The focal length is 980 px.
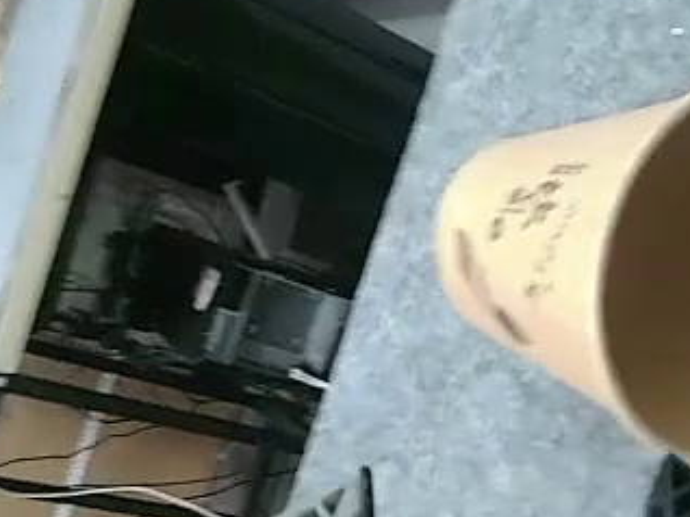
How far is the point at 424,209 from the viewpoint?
327mm

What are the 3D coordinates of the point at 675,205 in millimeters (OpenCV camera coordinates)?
(76, -13, 223)

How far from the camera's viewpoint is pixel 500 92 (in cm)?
31.1

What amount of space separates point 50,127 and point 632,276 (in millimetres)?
824

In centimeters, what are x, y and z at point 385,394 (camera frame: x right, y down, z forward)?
(1.2, 4.3, 30.6)

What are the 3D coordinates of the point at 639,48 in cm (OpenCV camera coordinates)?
(7.9, -5.6, 26.5)

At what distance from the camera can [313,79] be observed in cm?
140.1

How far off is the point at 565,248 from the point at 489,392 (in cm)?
9.6

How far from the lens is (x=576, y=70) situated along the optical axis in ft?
0.93

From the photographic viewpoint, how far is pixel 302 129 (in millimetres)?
1506

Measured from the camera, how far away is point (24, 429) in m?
1.96

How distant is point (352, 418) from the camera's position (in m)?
0.32

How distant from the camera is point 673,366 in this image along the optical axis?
215mm

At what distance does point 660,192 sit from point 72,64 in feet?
2.72

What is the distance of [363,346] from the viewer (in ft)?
1.07

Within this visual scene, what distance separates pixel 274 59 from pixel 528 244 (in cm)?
121.6

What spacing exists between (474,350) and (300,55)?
3.679 feet
